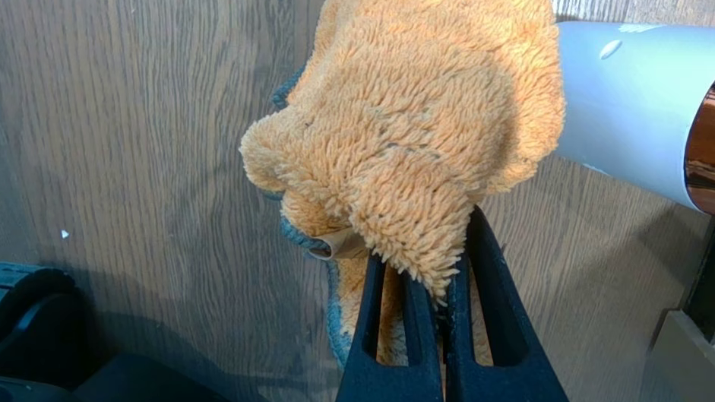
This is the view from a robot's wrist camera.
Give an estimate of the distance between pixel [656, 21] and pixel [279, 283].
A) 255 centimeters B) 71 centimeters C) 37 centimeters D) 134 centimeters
C
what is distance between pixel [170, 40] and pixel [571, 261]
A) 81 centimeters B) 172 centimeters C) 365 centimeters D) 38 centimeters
D
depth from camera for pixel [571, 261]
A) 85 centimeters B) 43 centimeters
B
